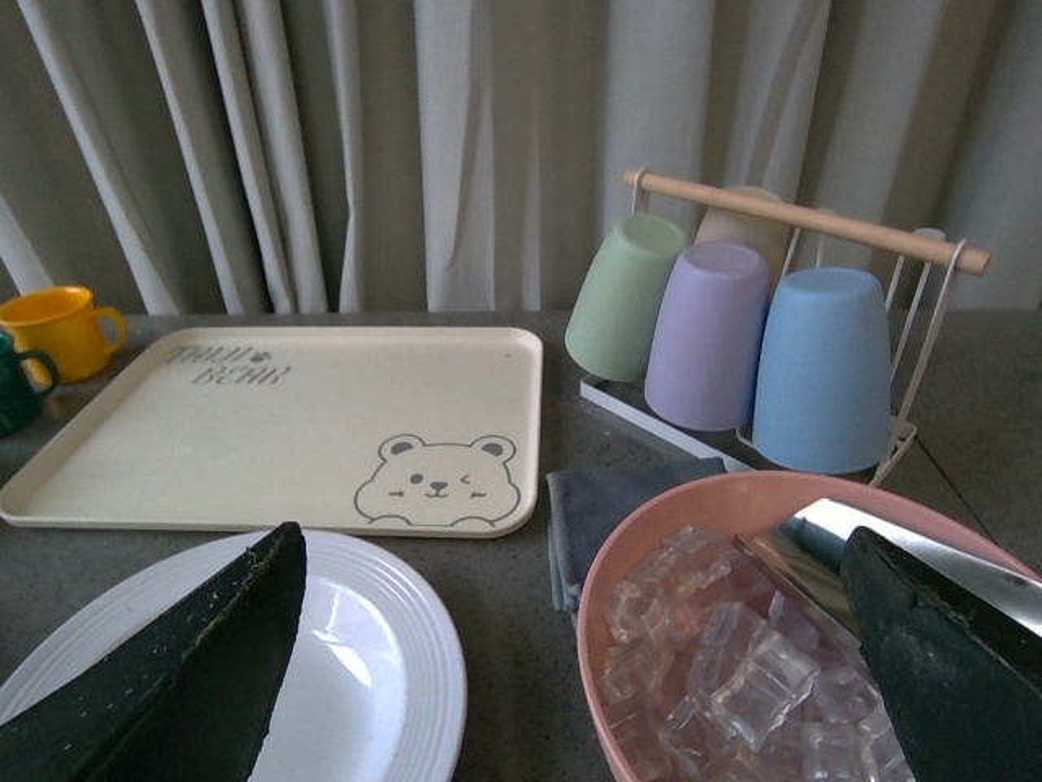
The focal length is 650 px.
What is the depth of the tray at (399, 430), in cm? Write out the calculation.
True span ≈ 38.1 cm
Opposite edges: (70, 423), (537, 433)
Span in the image = √((537 - 70)² + (433 - 423)²) = 467 px
Distance from the camera = focal length · true span / span in the image = 650 · 38.1 / 467 = 53.0 cm
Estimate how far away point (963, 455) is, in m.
0.48
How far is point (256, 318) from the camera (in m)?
0.69
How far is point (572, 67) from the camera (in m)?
0.57
